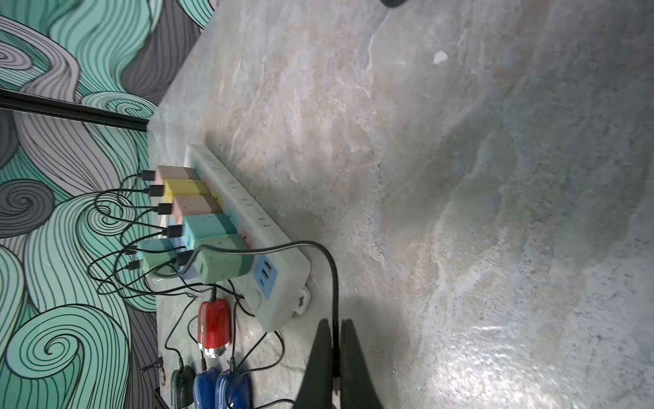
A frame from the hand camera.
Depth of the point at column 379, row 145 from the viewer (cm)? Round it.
I'd say 18 cm.
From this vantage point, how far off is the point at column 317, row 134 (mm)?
Approximately 220 mm.
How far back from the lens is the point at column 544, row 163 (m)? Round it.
It's roughly 0.12 m from the lens.
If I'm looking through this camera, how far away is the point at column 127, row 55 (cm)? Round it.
The point at column 127, row 55 sits about 48 cm away.
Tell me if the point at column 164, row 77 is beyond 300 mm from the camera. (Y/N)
Y
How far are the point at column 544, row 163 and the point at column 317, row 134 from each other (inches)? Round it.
My estimate is 6 in.
